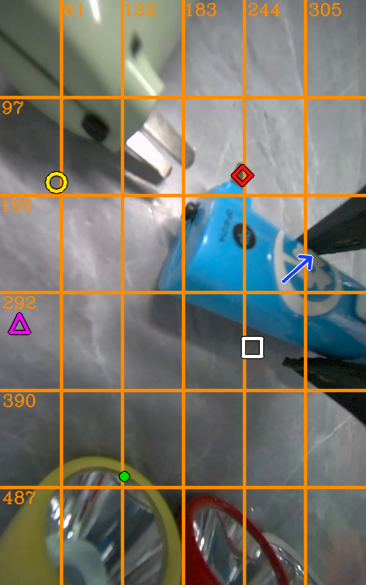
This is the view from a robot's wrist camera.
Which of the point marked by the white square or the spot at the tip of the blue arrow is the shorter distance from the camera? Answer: the spot at the tip of the blue arrow
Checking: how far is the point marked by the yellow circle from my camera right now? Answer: 6.4 cm
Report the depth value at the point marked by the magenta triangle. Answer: 6.5 cm
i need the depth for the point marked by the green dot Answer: 7.8 cm
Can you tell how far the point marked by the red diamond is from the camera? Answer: 9.0 cm
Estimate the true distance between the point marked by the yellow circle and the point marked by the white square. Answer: 10.1 cm
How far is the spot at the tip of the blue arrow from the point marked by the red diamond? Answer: 4.8 cm
